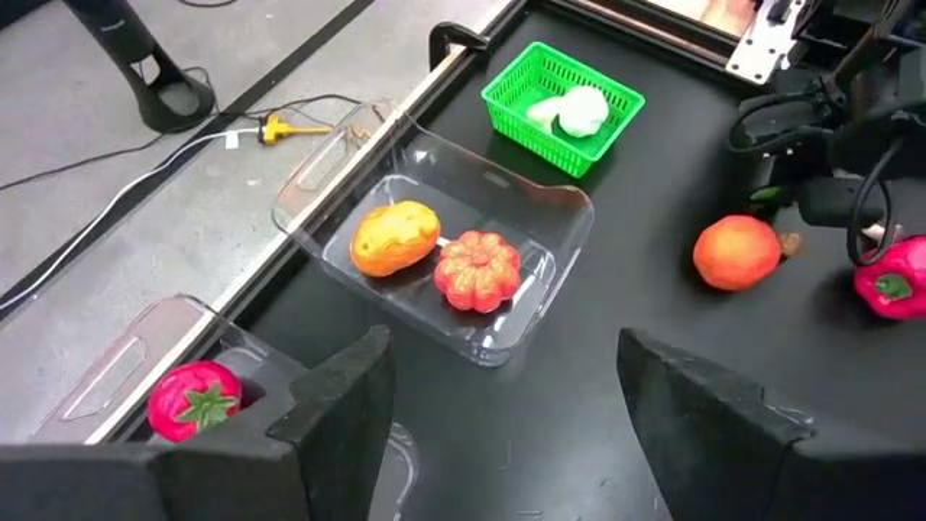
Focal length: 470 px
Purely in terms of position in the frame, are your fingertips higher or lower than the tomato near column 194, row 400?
Higher
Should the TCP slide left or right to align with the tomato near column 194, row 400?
Left
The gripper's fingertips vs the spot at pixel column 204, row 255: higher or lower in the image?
Lower
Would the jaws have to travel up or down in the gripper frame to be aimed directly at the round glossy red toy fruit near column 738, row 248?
Down
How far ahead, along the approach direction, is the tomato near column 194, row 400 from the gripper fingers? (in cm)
22.2 centimeters
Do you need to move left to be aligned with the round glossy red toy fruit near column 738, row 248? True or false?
False
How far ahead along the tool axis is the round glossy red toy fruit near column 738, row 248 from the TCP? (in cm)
32.3 centimeters
